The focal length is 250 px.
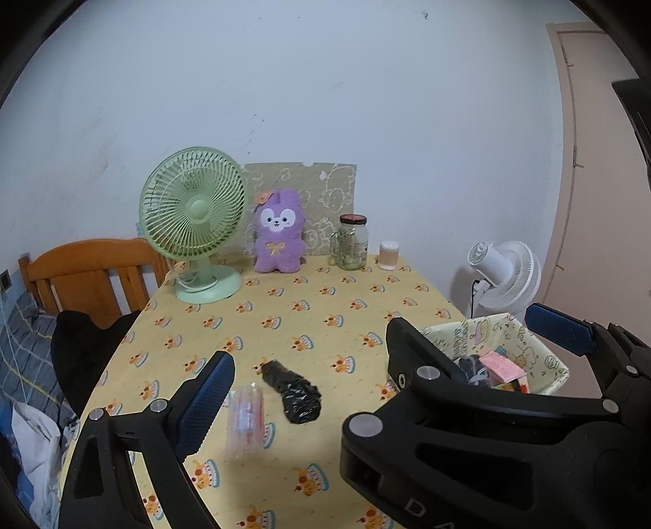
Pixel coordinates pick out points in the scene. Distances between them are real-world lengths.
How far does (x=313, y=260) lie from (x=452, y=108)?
2.261ft

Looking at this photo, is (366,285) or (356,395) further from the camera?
(366,285)

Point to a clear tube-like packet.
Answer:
(246, 423)

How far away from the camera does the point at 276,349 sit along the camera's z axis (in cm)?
39.0

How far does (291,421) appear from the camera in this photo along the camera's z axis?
0.26 m

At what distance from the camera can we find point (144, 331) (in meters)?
0.39

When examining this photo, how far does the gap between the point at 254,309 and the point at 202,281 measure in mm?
160

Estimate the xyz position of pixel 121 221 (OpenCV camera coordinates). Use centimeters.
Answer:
(-65.7, -20.0, 57.4)

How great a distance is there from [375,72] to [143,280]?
97.3 cm

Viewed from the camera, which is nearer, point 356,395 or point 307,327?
point 356,395

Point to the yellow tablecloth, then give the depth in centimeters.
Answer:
(325,301), 53.1 centimeters

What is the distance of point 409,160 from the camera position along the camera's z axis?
26.47 inches

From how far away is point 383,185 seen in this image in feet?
2.29

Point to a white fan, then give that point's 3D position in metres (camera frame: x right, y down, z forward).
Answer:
(508, 277), at (0.605, -0.025, 0.687)

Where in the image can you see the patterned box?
(541, 349)

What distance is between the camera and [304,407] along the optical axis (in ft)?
0.88

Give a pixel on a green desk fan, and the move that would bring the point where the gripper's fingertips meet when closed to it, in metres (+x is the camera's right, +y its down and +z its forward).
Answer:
[195, 219], offset (-0.232, -0.148, 0.254)

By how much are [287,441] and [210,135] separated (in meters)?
0.71

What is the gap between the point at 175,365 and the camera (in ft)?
1.09

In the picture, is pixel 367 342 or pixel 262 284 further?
pixel 262 284

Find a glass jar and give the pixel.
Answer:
(352,241)

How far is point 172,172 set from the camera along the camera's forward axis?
0.33 metres

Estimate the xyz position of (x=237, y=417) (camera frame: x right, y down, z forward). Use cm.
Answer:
(-10.7, 15.6, 25.1)
